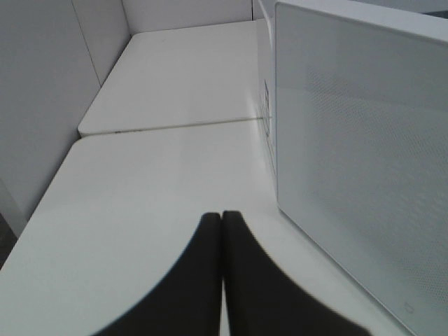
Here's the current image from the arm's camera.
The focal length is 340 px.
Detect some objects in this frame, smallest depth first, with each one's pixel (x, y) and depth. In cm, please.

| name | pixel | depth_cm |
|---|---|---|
| gray partition panel | [362, 107] | 25.6 |
| gray partition panel | [49, 80] | 58.4 |
| gray partition panel | [103, 24] | 86.7 |

